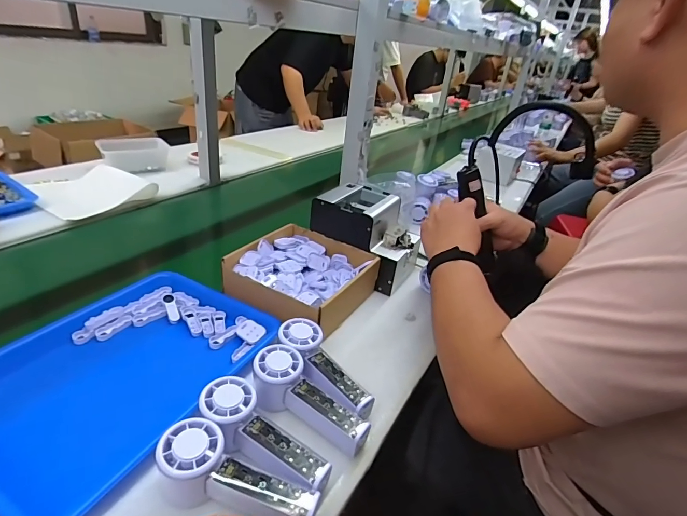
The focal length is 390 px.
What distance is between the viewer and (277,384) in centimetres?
44.5

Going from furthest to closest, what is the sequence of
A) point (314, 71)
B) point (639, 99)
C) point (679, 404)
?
point (314, 71) → point (639, 99) → point (679, 404)

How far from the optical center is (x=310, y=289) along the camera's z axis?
0.62 m

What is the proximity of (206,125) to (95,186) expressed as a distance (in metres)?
0.30

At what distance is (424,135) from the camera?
2.74 meters

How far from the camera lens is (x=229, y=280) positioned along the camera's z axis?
24.49 inches

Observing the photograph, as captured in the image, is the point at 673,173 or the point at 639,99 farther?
the point at 639,99

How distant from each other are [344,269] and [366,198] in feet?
0.56

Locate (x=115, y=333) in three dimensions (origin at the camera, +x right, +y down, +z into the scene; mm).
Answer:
(-319, 105, 544)

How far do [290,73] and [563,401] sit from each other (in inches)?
74.03

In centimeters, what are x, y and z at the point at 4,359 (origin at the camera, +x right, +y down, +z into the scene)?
(-40.9, 12.3, 46.9)

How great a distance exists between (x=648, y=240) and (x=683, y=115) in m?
0.22

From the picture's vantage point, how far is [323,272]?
69.3cm

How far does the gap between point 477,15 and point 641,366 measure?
1.43 m

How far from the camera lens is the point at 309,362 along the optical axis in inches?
19.24

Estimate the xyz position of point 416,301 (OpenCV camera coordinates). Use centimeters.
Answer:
(13.0, 7.8, 69.5)

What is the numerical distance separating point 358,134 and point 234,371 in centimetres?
53.9

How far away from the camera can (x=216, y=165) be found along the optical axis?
3.519 feet

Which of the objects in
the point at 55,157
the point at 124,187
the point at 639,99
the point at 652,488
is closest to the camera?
the point at 652,488

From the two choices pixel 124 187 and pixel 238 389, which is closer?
pixel 238 389

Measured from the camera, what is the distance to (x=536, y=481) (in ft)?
1.61

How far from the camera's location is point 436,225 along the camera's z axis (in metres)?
0.60

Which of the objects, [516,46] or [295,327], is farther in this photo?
[516,46]
